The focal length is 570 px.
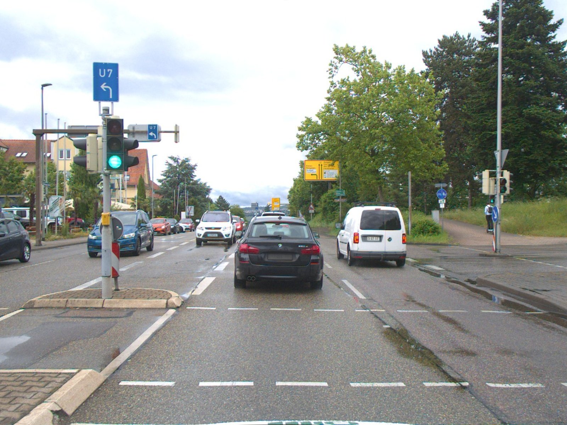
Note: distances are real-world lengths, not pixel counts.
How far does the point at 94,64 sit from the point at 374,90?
1342 inches

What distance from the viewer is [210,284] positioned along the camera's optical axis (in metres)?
12.4

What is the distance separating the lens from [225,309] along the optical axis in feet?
30.5

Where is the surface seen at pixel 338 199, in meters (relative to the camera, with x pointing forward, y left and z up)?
(48.17, -4.61, 1.05)

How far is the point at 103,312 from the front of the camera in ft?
28.7

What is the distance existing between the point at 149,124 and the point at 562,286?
870 inches

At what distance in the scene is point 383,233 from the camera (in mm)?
16732

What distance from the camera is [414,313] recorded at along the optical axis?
9116 mm

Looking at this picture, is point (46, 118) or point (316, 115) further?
point (316, 115)

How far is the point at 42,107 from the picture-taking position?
33.1 m

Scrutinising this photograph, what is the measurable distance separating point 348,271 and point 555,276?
16.9 ft

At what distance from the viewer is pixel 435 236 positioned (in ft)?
112

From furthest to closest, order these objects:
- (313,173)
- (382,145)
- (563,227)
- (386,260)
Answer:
(313,173) > (382,145) > (563,227) > (386,260)

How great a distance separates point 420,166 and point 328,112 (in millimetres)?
7789

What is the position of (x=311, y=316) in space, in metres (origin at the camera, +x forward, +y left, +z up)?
(8.66, -0.43, -1.49)

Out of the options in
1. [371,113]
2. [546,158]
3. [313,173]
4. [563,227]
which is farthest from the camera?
[313,173]

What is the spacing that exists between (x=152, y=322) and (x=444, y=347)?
3.92m

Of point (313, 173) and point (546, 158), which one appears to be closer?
point (546, 158)

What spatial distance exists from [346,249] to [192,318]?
35.9 feet

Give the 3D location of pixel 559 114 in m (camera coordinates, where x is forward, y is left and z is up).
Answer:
(44.36, -21.44, 7.23)

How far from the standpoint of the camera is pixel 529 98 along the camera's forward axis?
1817 inches

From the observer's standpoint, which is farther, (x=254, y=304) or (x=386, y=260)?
(x=386, y=260)

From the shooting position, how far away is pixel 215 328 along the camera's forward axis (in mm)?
7622
